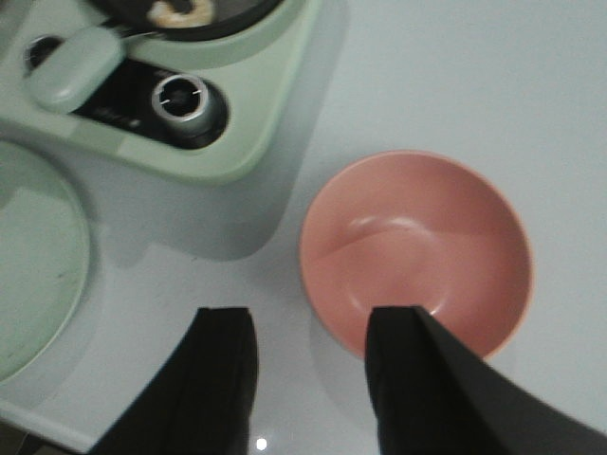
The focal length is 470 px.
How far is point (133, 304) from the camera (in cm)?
32.8
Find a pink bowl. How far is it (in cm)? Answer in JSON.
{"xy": [408, 227], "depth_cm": 31.7}
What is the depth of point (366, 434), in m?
0.31
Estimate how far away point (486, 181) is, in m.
0.28
